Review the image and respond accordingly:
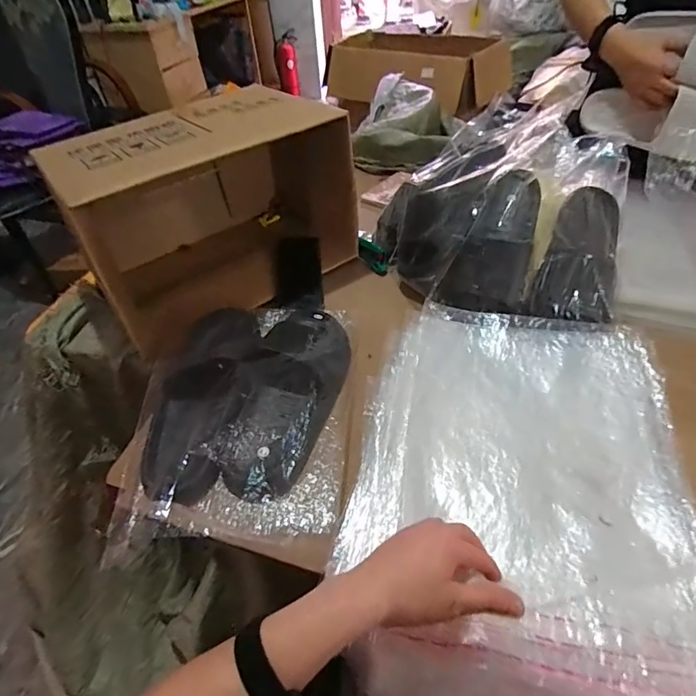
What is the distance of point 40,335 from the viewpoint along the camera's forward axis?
0.714m

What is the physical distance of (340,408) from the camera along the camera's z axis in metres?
0.589

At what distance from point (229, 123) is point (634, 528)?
738 millimetres

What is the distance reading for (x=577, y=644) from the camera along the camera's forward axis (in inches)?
15.29

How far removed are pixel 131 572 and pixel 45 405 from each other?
363mm

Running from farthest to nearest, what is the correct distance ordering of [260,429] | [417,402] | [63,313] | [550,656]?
[63,313], [417,402], [260,429], [550,656]

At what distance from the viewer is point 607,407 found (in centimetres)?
55.9

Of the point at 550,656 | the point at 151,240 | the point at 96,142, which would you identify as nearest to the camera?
the point at 550,656

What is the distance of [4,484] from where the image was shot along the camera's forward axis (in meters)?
1.258

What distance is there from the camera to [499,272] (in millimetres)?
664

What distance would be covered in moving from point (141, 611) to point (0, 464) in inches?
35.99

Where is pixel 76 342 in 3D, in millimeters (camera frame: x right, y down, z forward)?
(-443, -8, 733)

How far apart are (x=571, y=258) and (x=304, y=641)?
0.565 metres

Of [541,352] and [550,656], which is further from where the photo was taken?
[541,352]

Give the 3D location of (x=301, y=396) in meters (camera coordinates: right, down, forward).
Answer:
(-0.056, 0.059, 0.545)

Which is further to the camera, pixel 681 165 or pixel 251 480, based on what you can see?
pixel 681 165

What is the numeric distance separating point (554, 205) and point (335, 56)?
192.8cm

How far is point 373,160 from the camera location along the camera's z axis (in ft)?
3.673

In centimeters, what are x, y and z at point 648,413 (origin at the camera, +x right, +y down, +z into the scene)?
(36.3, 7.9, 54.3)

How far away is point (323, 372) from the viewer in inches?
22.70

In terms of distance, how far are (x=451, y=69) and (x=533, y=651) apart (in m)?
2.241

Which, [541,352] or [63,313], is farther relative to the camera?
[63,313]

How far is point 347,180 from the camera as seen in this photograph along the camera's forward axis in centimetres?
75.6
